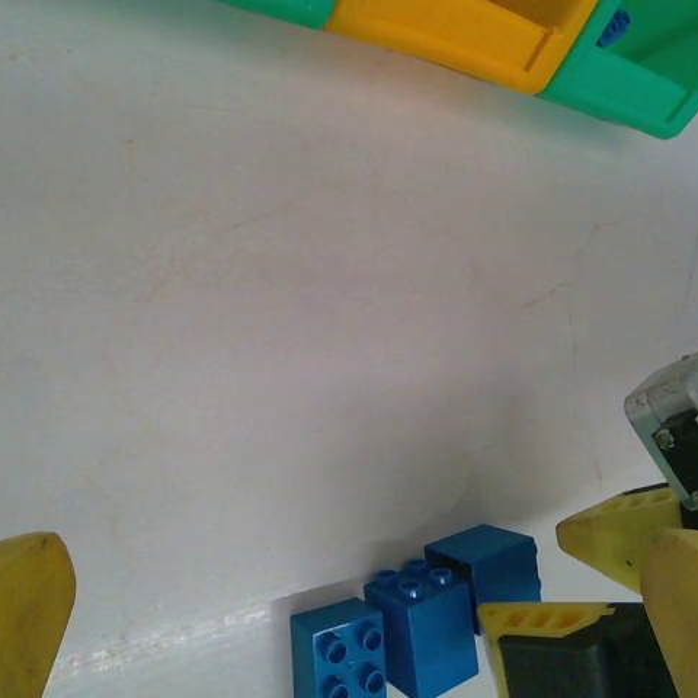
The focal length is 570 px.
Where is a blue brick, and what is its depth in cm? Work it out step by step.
Pixel: (338, 640)
Edge pixels: (293, 652), (383, 646)
Size in pixels = √((383 - 293)² + (652 - 646)²) = 90 px
Actual size ≈ 3.5 cm
Distance from the camera = focal length · actual size / size in pixels = 570 · 3.5 / 90 = 22.2 cm
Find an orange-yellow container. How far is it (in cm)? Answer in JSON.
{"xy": [509, 42], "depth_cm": 25.5}
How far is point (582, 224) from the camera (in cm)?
33.8
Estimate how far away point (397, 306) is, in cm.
26.4
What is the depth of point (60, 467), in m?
0.19
